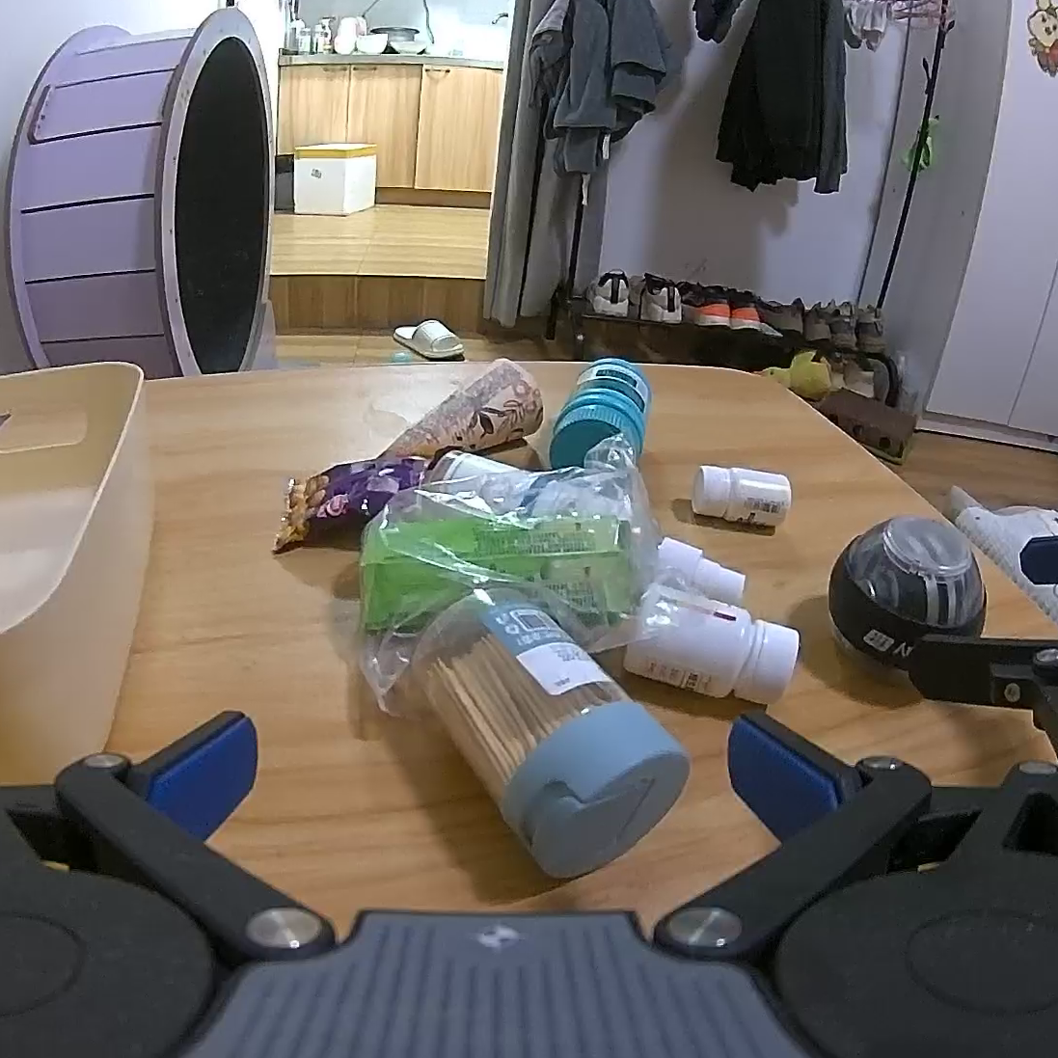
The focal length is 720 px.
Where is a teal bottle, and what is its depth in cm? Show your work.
Location: (600, 412)
Edges: (561, 409), (645, 425)
Size in pixels = √((645 − 561)² + (425 − 409)²) = 86 px
Real size ≈ 4.2 cm
Depth = focal length × real size / size in pixels = 720 × 4.2 / 86 = 35.2 cm
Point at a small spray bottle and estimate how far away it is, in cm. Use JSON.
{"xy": [701, 566], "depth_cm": 26.7}
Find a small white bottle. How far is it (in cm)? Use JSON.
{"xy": [741, 490], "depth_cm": 33.3}
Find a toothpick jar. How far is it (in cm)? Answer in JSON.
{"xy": [553, 751], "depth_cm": 16.8}
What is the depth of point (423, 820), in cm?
19.6
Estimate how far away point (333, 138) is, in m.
2.923
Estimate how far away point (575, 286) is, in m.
1.861
